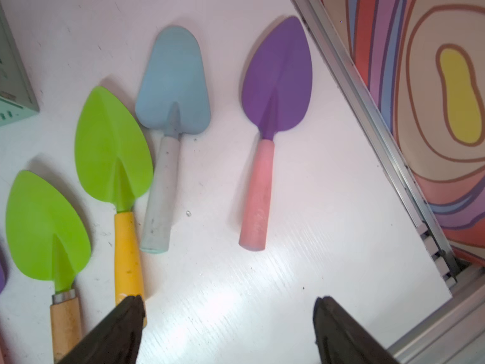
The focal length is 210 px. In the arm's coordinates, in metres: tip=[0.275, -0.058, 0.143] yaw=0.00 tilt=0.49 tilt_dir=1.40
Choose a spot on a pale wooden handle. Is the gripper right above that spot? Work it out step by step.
Pale wooden handle: pixel (65, 318)
Going straight down, the gripper lands at: (223, 239)
Error right in the image ≈ -0.151 m
Error up in the image ≈ -0.065 m
Image right, in the arm's axes = (cos(yaw), sin(yaw)) = (cos(0.00), sin(0.00)) = (1.000, 0.000)
Image up, in the arm's axes = (-sin(yaw), cos(yaw)) = (0.000, 1.000)
Move = error right × image right + error up × image up = -0.151 × (1.000, 0.000) + (-0.065) × (0.000, 1.000) = (-0.151, -0.065) m
New position = tip + move = (0.275, -0.058) + (-0.151, -0.065) = (0.124, -0.123) m
Length of the move = √((-0.151)² + (-0.065)²) = 0.164 m
Lined up (within 0.02 m)? 0.164 ≥ 0.02, so no
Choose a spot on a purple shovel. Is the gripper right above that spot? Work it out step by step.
Purple shovel: pixel (277, 84)
Going straight down, the gripper lands at: (223, 239)
Error right in the image ≈ 0.058 m
Error up in the image ≈ 0.159 m
Image right, in the arm's axes = (cos(yaw), sin(yaw)) = (cos(0.00), sin(0.00)) = (1.000, 0.000)
Image up, in the arm's axes = (-sin(yaw), cos(yaw)) = (0.000, 1.000)
Move = error right × image right + error up × image up = 0.058 × (1.000, 0.000) + 0.159 × (0.000, 1.000) = (0.058, 0.159) m
New position = tip + move = (0.275, -0.058) + (0.058, 0.159) = (0.333, 0.101) m
Length of the move = √(0.058² + 0.159²) = 0.169 m
Lined up (within 0.02 m)? 0.169 ≥ 0.02, so no
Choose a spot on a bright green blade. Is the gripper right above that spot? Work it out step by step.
Bright green blade: pixel (114, 163)
Going straight down, the gripper lands at: (223, 239)
Error right in the image ≈ -0.112 m
Error up in the image ≈ 0.075 m
Image right, in the arm's axes = (cos(yaw), sin(yaw)) = (cos(0.00), sin(0.00)) = (1.000, 0.000)
Image up, in the arm's axes = (-sin(yaw), cos(yaw)) = (0.000, 1.000)
Move = error right × image right + error up × image up = -0.112 × (1.000, 0.000) + 0.075 × (0.000, 1.000) = (-0.112, 0.075) m
New position = tip + move = (0.275, -0.058) + (-0.112, 0.075) = (0.163, 0.017) m
Length of the move = √((-0.112)² + 0.075²) = 0.135 m
Lined up (within 0.02 m)? 0.135 ≥ 0.02, so no
